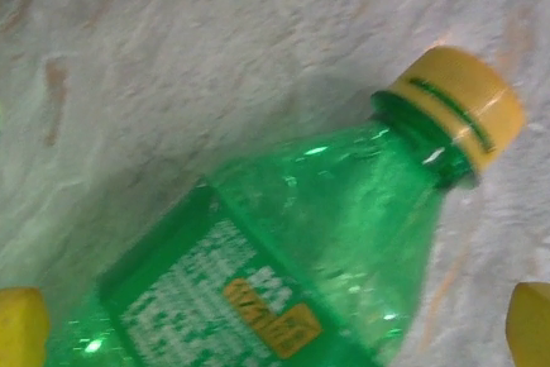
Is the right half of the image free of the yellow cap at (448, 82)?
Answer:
no
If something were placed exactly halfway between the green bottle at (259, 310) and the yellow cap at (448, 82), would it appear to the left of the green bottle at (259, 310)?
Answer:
no
